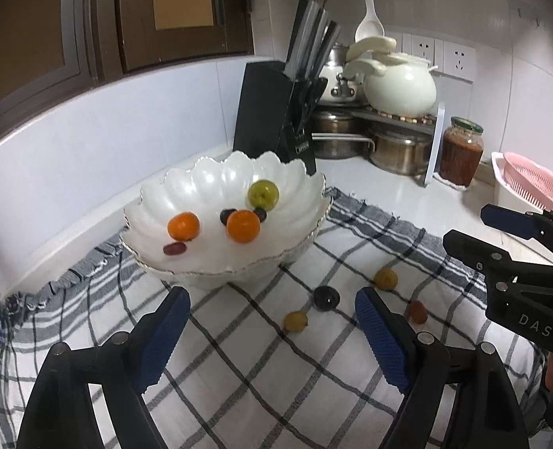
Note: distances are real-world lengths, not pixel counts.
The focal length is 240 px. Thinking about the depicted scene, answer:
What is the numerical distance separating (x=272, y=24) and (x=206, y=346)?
68.1 centimetres

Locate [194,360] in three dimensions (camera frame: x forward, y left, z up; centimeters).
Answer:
(20.3, 8.0, -13.4)

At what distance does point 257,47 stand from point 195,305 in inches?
24.73

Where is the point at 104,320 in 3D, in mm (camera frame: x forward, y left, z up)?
(232, 217, -121)

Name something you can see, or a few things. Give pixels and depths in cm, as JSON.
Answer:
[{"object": "checked cloth", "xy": [314, 397], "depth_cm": 17.1}, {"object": "yellow fruit", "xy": [295, 321], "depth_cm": 22.0}, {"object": "green plum", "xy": [263, 194], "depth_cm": 35.6}, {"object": "knife block", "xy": [267, 113], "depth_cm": 38.0}, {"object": "dark grape", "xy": [326, 297], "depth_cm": 23.7}, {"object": "red grape", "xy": [174, 247], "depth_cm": 30.6}]

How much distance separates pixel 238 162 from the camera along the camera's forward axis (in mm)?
422

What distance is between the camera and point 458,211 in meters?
0.367

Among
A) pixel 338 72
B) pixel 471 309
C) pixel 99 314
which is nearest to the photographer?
pixel 471 309

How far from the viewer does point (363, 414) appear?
0.495 feet

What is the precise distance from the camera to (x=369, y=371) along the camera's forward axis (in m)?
0.184

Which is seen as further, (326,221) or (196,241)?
(326,221)

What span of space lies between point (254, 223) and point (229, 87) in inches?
13.39

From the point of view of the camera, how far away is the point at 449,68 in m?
0.381

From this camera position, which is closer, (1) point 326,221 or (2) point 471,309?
(2) point 471,309

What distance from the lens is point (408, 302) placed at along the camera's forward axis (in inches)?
9.37

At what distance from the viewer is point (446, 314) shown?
0.215 meters

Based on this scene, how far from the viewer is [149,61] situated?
1.149 feet

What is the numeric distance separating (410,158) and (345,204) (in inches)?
8.29
